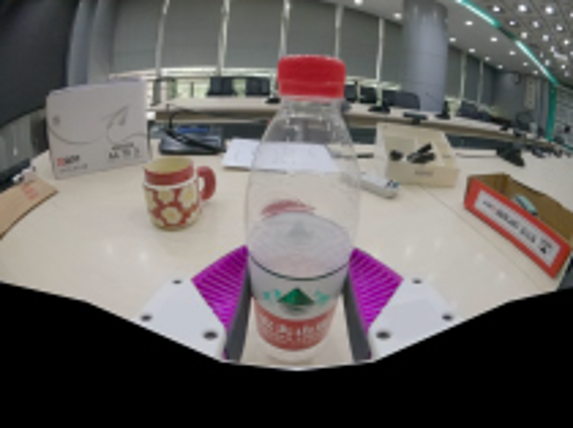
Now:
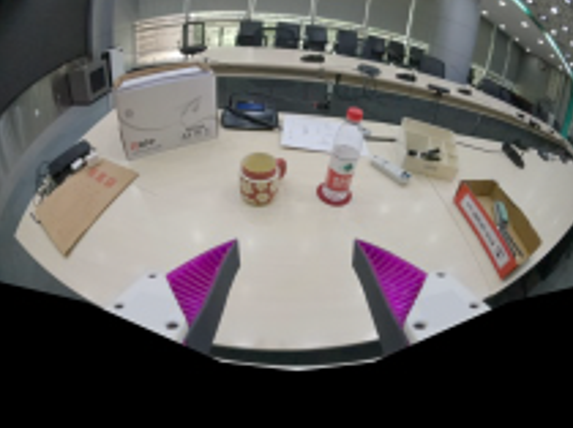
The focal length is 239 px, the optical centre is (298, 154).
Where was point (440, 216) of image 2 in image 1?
[453, 227]
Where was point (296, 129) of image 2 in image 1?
[244, 150]
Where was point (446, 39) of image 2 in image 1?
[416, 72]
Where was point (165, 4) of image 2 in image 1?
[137, 58]
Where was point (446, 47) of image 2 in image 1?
[417, 81]
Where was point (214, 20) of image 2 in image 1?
[185, 77]
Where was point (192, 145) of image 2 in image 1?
[120, 168]
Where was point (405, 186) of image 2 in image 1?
[394, 199]
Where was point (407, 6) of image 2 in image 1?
[375, 48]
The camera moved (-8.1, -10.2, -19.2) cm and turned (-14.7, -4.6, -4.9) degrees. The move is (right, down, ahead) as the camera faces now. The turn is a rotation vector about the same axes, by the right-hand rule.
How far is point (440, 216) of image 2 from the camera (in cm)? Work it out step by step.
Same point in image 1: (453, 227)
Lens distortion: too large to triangulate
Estimated depth ≈ 55.1 cm
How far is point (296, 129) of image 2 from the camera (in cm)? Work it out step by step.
Same point in image 1: (244, 150)
Lens distortion: small
Corrected for the turn = (244, 150) rotated by (14.7, 4.6, 4.9) degrees = (265, 84)
Shift in y = 84 - 129 = -45 px
Pixels from centre = 84 - 154 = -70 px
Depth = (focal length * move down - pixels from centre * move ahead) / shift = (239 * (-10.2) - (-70) * (-19.2)) / (-45) = (-2437.8 - 1344) / (-45) = -3781.8 / (-45) = 84.0 cm
